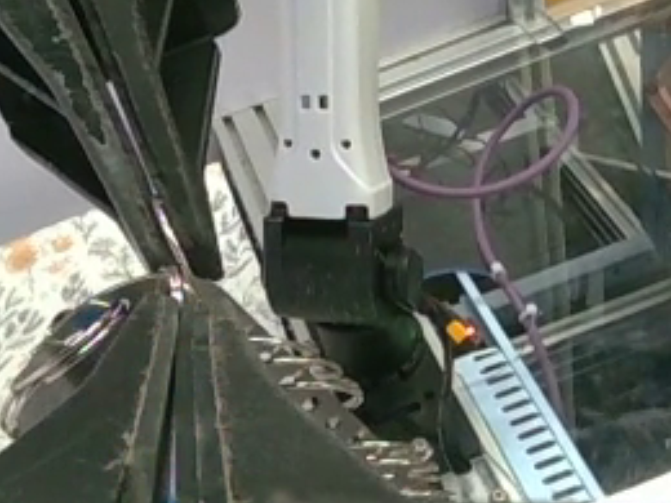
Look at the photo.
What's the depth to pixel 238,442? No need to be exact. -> 90 mm
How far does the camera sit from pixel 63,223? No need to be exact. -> 867 mm
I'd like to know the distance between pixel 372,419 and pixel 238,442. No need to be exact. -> 571 mm
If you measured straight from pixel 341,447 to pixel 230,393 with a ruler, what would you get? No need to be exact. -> 16 mm
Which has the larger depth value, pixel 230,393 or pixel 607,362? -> Pixel 607,362
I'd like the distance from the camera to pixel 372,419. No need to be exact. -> 652 mm
